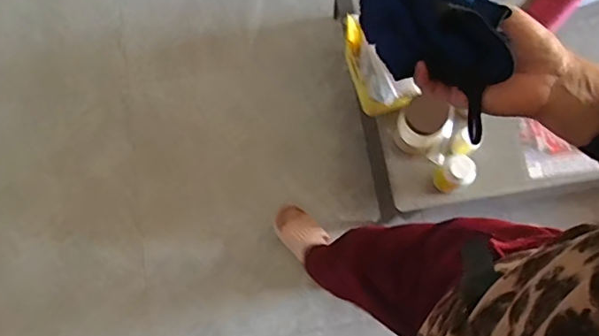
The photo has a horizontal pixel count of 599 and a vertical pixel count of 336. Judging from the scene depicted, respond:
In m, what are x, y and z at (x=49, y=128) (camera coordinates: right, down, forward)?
(-0.752, -0.118, 1.535)

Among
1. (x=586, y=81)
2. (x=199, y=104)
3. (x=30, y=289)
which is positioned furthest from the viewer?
(x=199, y=104)

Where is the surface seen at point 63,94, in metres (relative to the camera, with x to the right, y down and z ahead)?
(-0.719, -0.225, 1.556)

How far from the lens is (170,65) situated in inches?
62.43

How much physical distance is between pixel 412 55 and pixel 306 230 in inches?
39.29

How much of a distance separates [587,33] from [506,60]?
0.96 m

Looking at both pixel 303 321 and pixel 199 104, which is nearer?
pixel 303 321

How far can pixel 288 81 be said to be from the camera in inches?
62.54

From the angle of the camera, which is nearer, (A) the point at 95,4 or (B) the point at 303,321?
(B) the point at 303,321

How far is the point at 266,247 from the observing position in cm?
146.2

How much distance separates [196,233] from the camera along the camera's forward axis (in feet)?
4.87

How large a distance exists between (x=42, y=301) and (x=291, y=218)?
70.3cm

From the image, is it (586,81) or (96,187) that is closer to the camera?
(586,81)

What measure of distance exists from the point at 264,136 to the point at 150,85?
0.39 m

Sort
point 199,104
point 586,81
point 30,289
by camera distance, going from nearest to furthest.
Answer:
point 586,81, point 30,289, point 199,104

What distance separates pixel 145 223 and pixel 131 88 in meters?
0.42

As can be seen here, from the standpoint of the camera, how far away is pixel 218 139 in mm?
1553

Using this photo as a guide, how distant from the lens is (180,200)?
1.51 metres

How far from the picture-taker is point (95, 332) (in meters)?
1.37

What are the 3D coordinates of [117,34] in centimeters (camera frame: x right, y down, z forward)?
(-56.6, -41.7, 158.5)

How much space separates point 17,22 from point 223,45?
2.145 feet

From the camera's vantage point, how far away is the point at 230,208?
1.51 metres

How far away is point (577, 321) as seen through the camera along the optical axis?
0.26m
